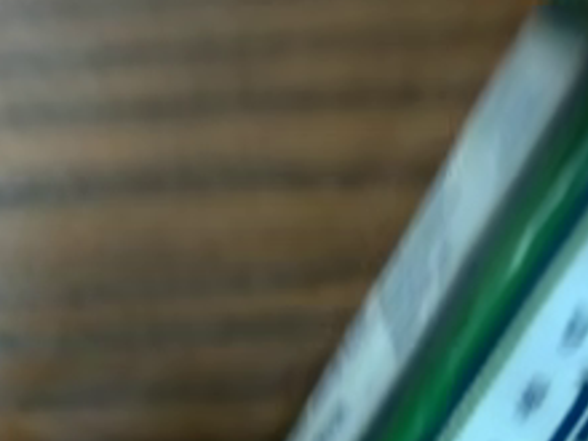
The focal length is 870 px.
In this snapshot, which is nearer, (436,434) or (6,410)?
(436,434)

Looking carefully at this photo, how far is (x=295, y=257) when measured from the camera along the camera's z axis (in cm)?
8.7

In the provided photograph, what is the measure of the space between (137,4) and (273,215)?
23 mm

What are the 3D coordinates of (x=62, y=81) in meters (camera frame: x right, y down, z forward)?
(-0.022, -0.013, 0.083)

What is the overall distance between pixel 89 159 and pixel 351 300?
0.097ft

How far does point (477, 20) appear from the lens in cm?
7.9

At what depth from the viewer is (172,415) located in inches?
3.68

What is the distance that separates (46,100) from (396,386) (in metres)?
0.044

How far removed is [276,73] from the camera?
0.082 metres

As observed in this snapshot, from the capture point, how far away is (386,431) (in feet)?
0.203

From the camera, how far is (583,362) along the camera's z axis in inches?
2.23

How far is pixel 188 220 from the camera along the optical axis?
86 millimetres

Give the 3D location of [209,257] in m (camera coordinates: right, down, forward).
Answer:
(-0.008, 0.004, 0.088)

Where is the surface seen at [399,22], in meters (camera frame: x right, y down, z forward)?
(0.009, -0.017, 0.080)

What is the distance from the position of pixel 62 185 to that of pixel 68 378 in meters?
0.022

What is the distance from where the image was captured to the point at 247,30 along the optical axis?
3.17 inches

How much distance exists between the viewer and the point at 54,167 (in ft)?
0.281

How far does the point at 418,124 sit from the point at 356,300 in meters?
0.019

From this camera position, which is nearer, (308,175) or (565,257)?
(565,257)

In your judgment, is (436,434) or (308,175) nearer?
(436,434)

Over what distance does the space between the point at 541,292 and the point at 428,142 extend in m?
0.030
